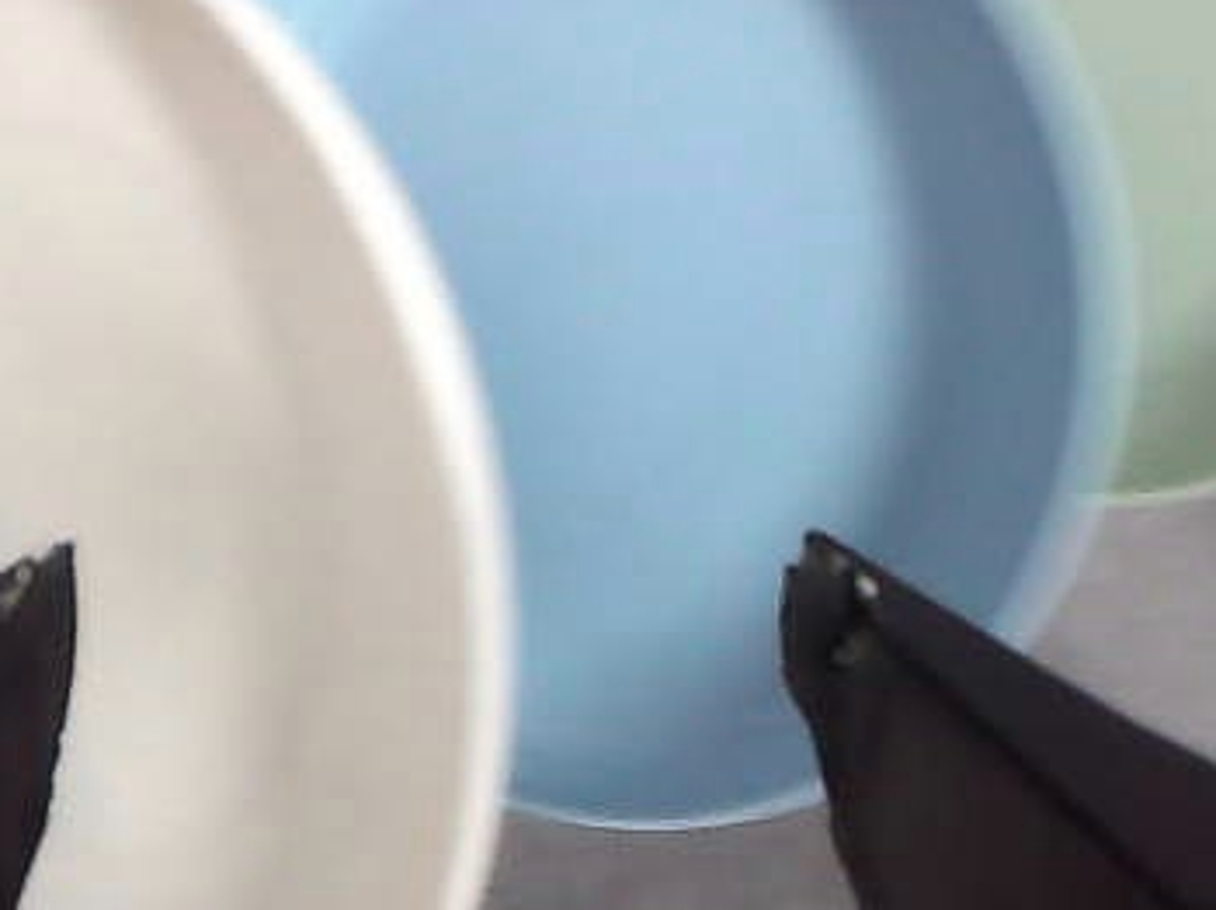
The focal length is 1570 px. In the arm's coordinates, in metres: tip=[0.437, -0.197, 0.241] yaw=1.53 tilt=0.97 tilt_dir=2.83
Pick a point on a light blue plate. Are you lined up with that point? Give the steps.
Light blue plate: pixel (752, 168)
Going straight down, the gripper lands at: (114, 884)
Error right in the picture ≈ 0.099 m
Error up in the picture ≈ 0.128 m
Picture right, in the arm's axes = (cos(yaw), sin(yaw)) = (cos(1.53), sin(1.53)) = (0.041, 0.999)
Picture up, in the arm's axes = (-sin(yaw), cos(yaw)) = (-0.999, 0.041)
Move = error right * picture right + error up * picture up = 0.099 * (0.041, 0.999) + 0.128 * (-0.999, 0.041) = (-0.124, 0.104) m
Goal = tip + move = (0.437, -0.197) + (-0.124, 0.104) = (0.313, -0.093) m
Distance to move = sqrt((-0.124)^2 + 0.104^2) = 0.162 m
Lined up (within 0.02 m)? 0.162 >= 0.02, so no
